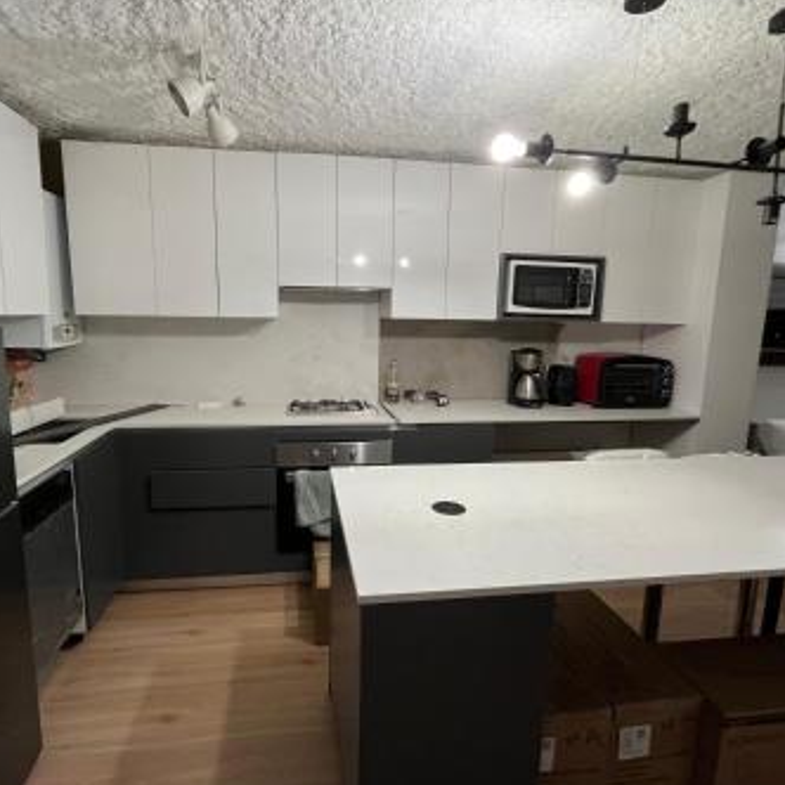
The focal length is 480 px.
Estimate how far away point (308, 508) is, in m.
2.44
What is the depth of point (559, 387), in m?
2.99
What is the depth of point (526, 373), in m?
2.96
